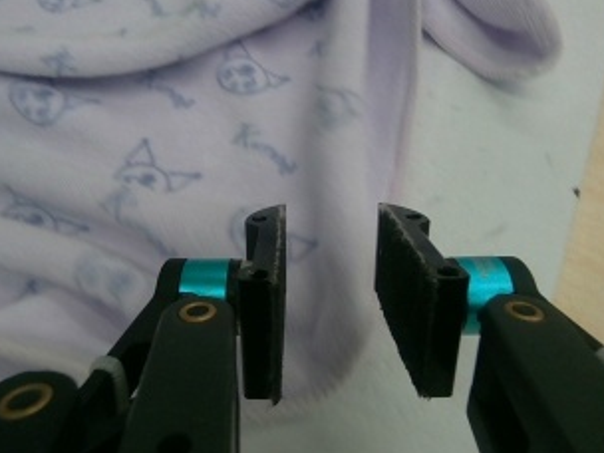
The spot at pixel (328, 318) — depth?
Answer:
Around 11.8cm
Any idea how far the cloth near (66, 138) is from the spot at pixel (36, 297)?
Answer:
Around 6.2cm
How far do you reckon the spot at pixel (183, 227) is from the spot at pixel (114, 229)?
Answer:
Around 2.2cm
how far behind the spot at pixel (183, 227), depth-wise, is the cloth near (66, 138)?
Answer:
Around 2.3cm
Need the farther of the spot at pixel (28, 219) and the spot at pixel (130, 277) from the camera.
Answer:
The spot at pixel (28, 219)
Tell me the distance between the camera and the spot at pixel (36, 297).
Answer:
Around 11.7cm
